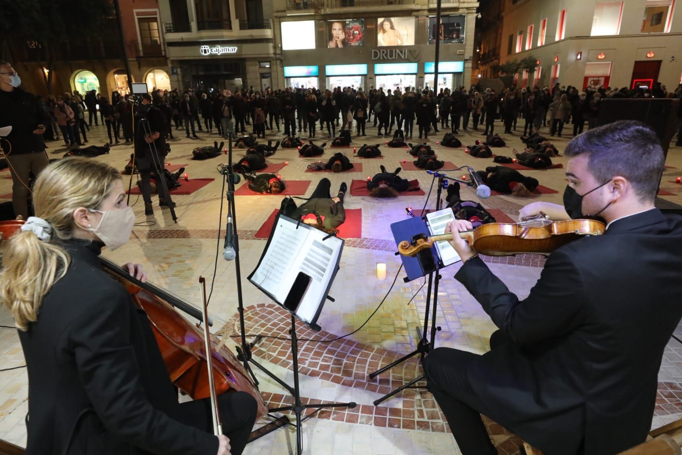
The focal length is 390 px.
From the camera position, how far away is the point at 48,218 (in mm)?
1499

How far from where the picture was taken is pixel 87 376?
128 centimetres

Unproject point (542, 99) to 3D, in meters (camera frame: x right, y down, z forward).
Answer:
(7.69, -4.87, 14.78)

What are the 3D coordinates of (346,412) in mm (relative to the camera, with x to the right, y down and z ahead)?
(44, 1376, 2885)

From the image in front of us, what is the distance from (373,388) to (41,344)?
2.37 meters

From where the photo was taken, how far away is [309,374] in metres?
3.29

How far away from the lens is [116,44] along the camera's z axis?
1180 inches

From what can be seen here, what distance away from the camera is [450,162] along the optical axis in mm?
11209

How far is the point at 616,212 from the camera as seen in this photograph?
1649mm

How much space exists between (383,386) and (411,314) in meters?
1.11

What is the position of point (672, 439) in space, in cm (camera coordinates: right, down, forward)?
(112, 71, 131)

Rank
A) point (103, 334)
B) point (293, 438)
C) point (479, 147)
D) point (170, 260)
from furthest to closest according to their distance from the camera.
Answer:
point (479, 147) → point (170, 260) → point (293, 438) → point (103, 334)

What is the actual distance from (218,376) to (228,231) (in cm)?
90

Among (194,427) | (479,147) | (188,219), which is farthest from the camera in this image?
(479,147)

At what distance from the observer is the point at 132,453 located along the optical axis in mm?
1513

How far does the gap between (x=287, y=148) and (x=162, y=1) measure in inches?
799

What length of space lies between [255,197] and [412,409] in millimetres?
6291

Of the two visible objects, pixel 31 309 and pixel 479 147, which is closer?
pixel 31 309

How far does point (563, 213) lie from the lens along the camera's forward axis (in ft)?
8.66

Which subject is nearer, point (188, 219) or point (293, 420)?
point (293, 420)

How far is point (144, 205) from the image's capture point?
25.4ft

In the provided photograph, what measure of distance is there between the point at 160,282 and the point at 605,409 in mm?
4546
